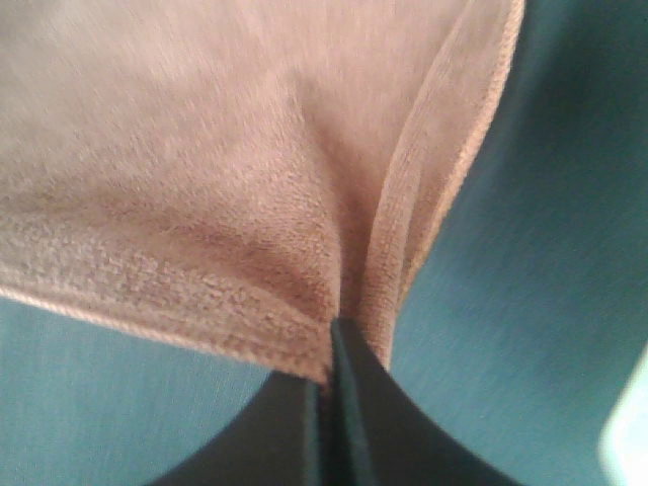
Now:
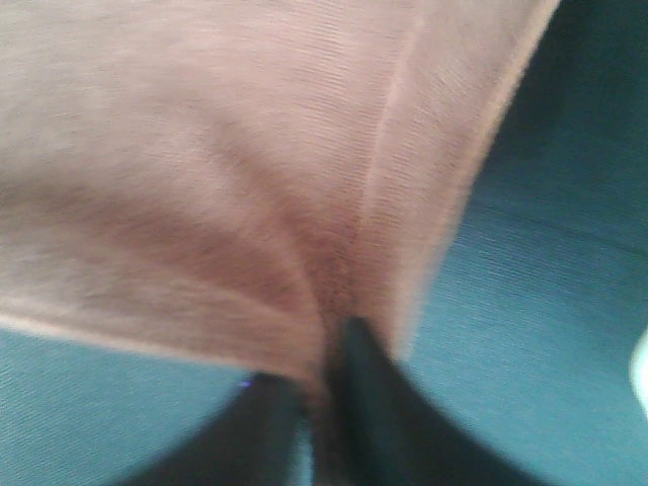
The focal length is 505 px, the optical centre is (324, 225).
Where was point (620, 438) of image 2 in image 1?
out of view
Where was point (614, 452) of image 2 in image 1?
out of view
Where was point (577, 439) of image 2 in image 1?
out of view
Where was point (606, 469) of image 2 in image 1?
out of view
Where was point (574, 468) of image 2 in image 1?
out of view
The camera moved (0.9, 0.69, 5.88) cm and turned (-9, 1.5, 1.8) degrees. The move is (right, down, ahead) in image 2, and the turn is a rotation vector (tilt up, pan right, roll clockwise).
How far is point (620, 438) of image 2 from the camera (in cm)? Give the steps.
In image 1: out of view, so can't triangulate
Depth by eye ≈ 23.1 cm
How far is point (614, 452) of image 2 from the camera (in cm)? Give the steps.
In image 1: out of view, so can't triangulate
Depth by eye ≈ 23.4 cm
